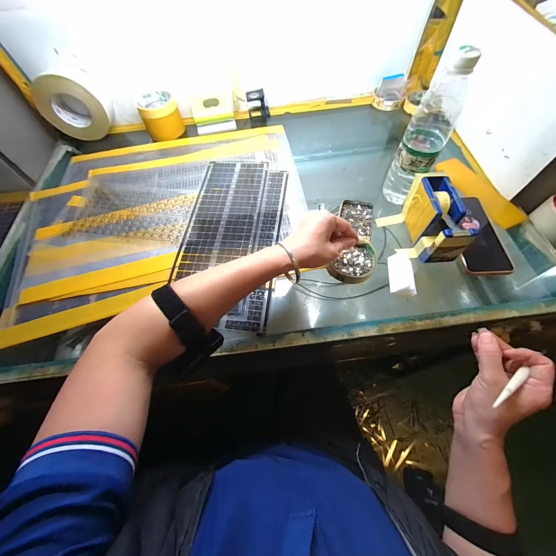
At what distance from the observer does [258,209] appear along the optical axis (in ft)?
1.627

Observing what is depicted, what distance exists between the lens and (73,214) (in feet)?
1.705

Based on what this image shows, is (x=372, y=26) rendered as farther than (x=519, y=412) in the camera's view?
Yes

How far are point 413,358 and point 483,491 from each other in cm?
84.6

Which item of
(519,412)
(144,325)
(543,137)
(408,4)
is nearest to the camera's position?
(144,325)

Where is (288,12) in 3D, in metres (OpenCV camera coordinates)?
(0.026, -0.652, 0.614)

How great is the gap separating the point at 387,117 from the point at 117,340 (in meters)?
0.805

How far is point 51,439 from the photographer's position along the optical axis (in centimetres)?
18.3

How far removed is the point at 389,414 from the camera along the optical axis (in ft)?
3.349

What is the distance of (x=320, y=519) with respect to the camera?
7.92 inches

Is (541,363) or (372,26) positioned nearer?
(541,363)

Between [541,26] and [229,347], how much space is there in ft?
2.339

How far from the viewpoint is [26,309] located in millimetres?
427

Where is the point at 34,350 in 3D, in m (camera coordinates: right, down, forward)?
(-0.536, 0.159, 0.551)

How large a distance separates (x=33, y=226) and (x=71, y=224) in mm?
87

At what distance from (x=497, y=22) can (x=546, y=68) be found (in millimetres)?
173

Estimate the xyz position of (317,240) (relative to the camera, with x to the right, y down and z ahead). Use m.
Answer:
(0.050, -0.048, 0.315)

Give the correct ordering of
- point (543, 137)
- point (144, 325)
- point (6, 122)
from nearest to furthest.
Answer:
point (144, 325)
point (543, 137)
point (6, 122)

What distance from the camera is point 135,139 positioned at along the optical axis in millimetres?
720

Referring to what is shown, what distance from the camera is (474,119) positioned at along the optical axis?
0.546m

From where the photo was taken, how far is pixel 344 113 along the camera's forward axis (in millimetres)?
725

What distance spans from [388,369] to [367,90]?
3.328 feet

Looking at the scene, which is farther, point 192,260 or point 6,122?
point 6,122
